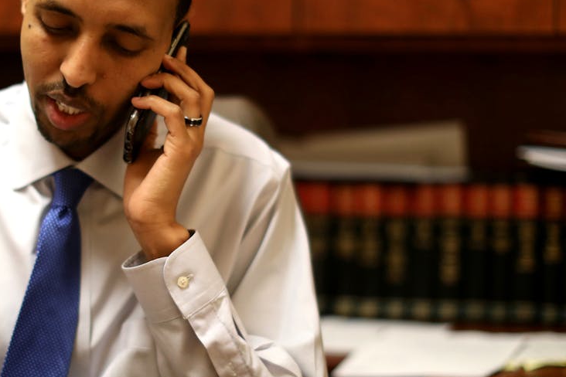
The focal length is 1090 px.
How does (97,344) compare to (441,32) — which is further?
(441,32)

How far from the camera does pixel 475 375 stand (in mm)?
1819

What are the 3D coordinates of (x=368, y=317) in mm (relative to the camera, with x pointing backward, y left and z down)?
(-2335, -181, 274)

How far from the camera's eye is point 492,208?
7.55 ft

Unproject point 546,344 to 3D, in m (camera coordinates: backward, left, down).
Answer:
(-2.06, -0.49, 0.29)

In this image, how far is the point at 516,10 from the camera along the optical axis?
2.18 metres

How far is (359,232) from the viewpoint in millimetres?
2332

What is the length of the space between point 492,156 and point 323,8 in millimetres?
573

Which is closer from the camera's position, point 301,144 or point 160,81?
point 160,81

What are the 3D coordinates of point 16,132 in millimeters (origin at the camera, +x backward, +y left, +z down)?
(-1445, 359, -76)

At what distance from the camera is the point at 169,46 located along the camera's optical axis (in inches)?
56.7

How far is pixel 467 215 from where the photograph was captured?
2.31m

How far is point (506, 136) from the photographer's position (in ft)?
8.26

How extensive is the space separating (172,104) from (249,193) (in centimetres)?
18

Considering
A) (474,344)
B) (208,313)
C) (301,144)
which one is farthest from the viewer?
(301,144)

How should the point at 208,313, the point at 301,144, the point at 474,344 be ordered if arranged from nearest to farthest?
the point at 208,313 → the point at 474,344 → the point at 301,144

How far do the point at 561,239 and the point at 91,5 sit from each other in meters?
1.32

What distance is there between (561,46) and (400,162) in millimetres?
411

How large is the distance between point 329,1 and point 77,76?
1.02m

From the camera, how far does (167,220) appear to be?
4.30 feet

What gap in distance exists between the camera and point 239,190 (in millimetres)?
1495

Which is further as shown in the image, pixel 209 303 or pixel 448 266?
pixel 448 266

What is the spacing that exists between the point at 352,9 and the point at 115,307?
103cm
